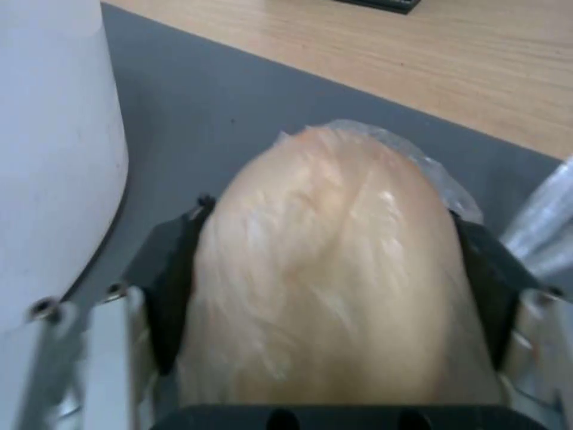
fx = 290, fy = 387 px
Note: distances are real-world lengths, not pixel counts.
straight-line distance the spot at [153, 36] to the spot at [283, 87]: 0.145 meters
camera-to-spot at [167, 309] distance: 0.082 meters
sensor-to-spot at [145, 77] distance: 0.218 meters
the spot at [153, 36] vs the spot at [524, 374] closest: the spot at [524, 374]
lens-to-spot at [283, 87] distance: 0.201 meters
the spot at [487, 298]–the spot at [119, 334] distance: 0.101 meters
